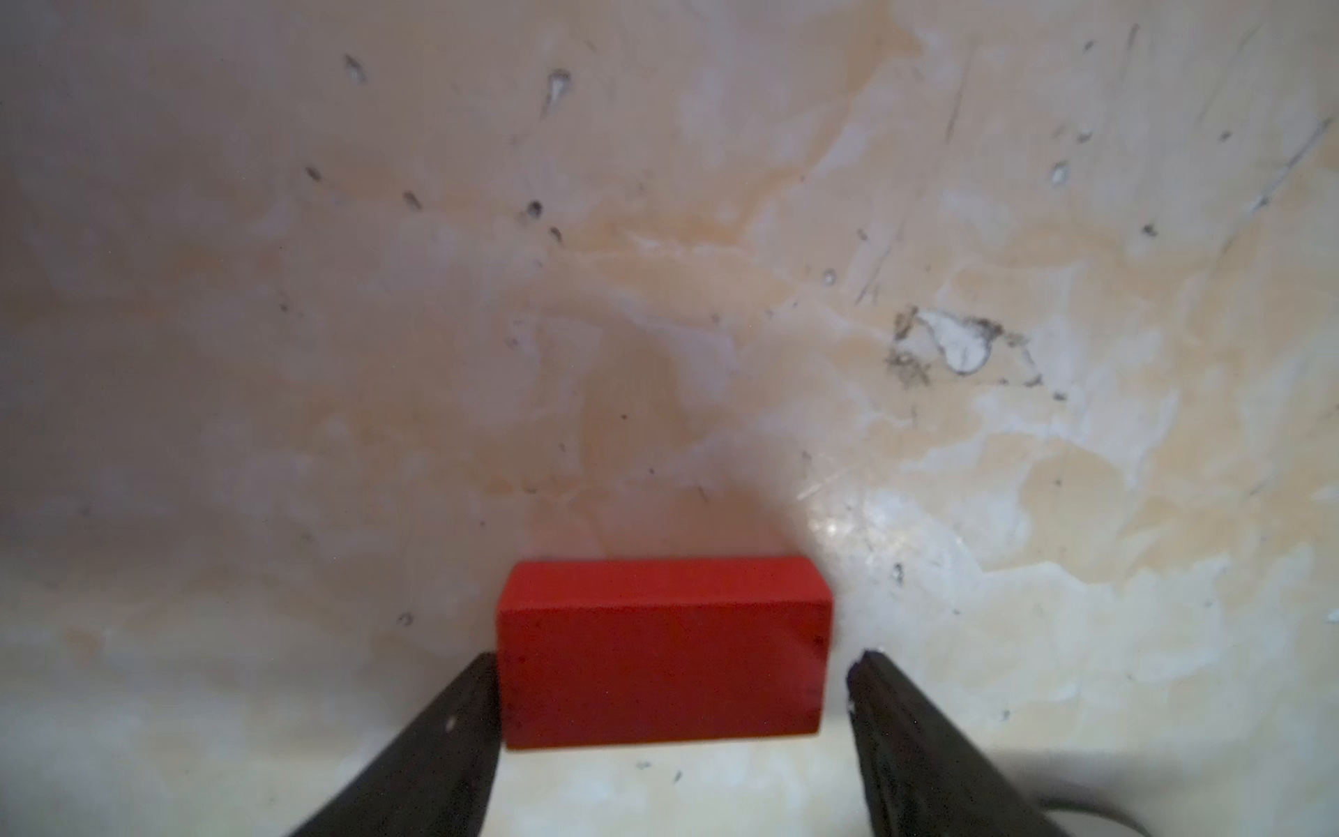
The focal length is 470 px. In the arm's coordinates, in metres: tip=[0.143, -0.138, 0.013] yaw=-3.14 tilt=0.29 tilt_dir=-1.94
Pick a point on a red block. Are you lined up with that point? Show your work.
Red block: at (662, 623)
Going straight down, the gripper lands at: (677, 679)
Error right in the picture ~ -0.003 m
Error up in the picture ~ 0.018 m
Picture right, in the arm's axes = (cos(yaw), sin(yaw)) = (cos(-3.14), sin(-3.14)) = (-1.000, -0.002)
Picture up, in the arm's axes = (-sin(yaw), cos(yaw)) = (0.002, -1.000)
Move = error right * picture right + error up * picture up = -0.003 * (-1.000, -0.002) + 0.018 * (0.002, -1.000) = (0.003, -0.018) m
Goal = tip + move = (0.143, -0.138) + (0.003, -0.018) = (0.146, -0.156) m
Distance to move = sqrt(0.003**2 + (-0.018)**2) = 0.018 m
Lined up (within 0.02 m)? 0.018 < 0.02, so yes
